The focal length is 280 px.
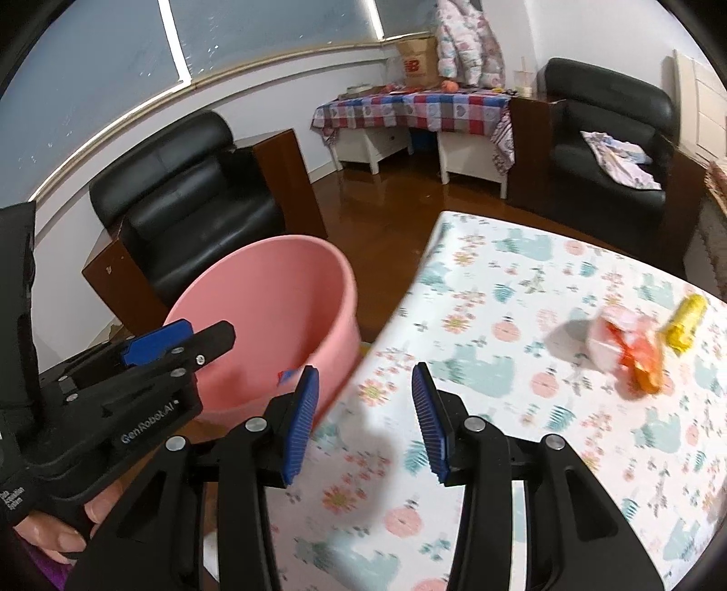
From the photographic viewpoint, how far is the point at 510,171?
1046 mm

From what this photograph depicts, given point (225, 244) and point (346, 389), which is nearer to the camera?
point (346, 389)

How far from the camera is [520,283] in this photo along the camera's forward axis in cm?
24.4

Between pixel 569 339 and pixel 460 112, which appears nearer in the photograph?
pixel 569 339

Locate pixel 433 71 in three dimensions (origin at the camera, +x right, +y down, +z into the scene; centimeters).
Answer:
(39.2, -130.4, 116.6)

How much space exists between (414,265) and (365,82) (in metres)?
1.71

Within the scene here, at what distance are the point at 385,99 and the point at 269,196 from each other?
0.90m

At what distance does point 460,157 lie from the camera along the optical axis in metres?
1.27

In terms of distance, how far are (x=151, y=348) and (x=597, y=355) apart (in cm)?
32.3

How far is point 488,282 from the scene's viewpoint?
10.02 inches

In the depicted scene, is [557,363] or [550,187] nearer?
[557,363]

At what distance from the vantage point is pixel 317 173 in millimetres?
1888

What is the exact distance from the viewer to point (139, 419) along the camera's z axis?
2.56 inches

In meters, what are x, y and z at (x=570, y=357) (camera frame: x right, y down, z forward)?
(0.169, 0.047, 0.183)

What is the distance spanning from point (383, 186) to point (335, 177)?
18.44 inches

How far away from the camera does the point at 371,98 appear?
1.30 meters

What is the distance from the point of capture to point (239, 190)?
109.7cm

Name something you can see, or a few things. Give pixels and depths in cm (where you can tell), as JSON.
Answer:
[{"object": "floral cloth", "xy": [522, 318], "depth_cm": 22.0}, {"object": "yellow scrap", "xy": [685, 323]}]
